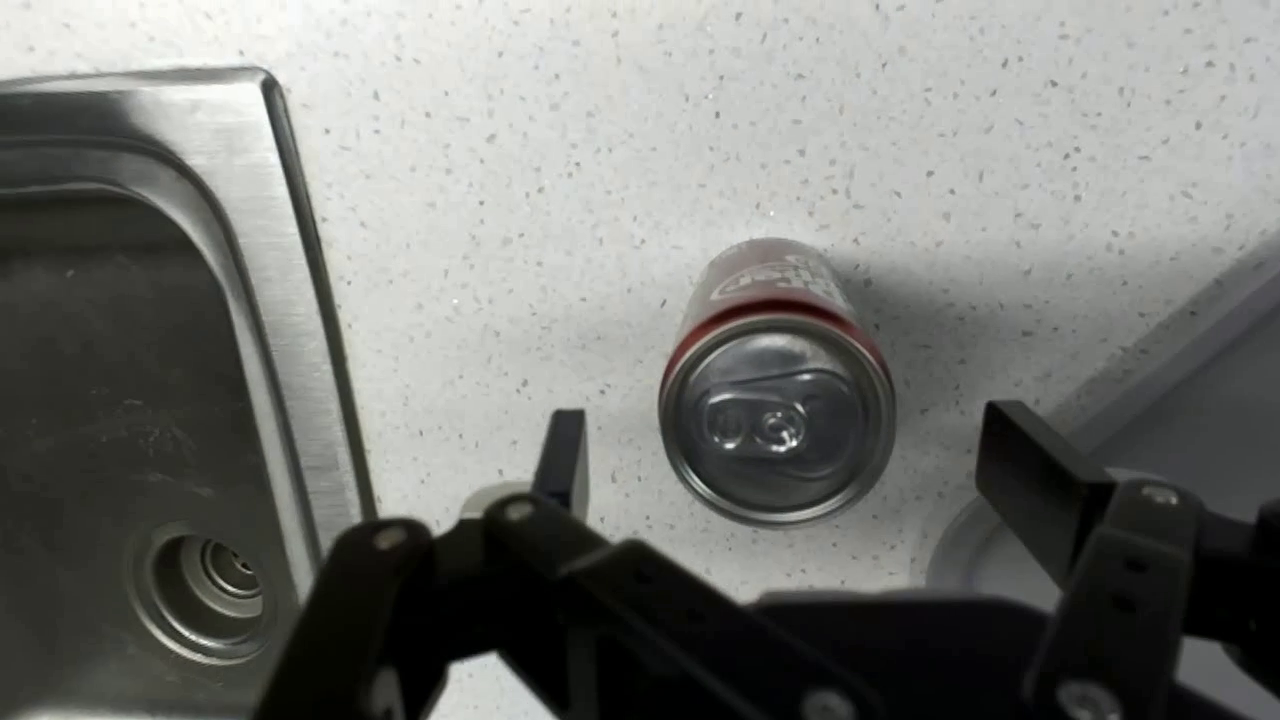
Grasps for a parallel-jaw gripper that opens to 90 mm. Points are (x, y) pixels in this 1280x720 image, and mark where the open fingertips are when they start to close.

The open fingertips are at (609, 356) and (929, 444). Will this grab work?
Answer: Yes

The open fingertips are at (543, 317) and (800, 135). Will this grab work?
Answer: No

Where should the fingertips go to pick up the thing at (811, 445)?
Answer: [[634, 392], [923, 363]]

